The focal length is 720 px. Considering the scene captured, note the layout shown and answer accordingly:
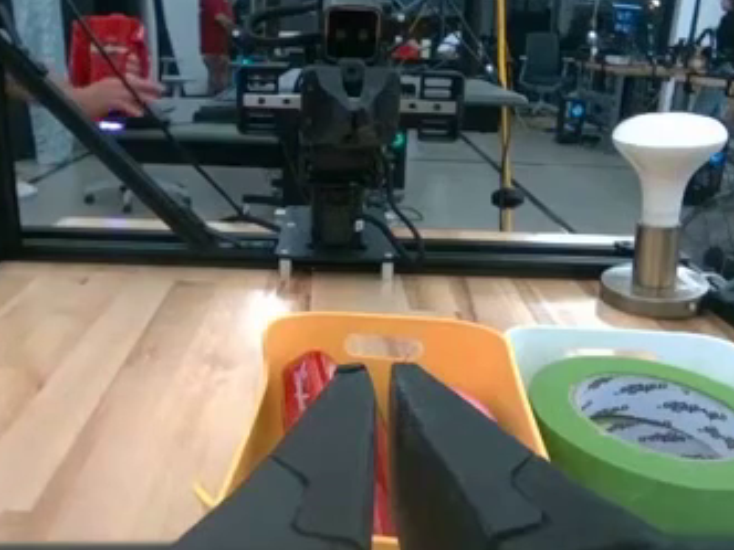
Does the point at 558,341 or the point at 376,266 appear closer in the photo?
the point at 558,341

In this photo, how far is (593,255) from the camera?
0.824 meters

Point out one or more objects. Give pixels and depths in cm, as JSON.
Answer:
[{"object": "table", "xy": [34, 400], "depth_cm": 47.1}]

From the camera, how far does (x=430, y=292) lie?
0.715 meters

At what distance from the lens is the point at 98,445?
42.5 centimetres

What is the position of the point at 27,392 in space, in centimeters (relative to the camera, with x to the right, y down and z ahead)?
(-23.5, 8.1, 48.0)

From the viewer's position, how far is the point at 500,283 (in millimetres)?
755

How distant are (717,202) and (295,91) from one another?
4.191 meters

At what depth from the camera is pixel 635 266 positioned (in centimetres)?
71.0

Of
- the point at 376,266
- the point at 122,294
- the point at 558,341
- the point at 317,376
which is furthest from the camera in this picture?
the point at 376,266

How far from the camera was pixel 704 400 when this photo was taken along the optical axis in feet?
1.185

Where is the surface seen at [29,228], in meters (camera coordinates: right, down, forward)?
(-0.375, -0.052, 0.771)

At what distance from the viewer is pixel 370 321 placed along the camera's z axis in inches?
17.24

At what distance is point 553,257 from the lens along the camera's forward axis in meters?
0.802

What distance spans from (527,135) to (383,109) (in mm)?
5406

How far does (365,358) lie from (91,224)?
20.04 inches

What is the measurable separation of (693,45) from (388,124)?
4586 millimetres
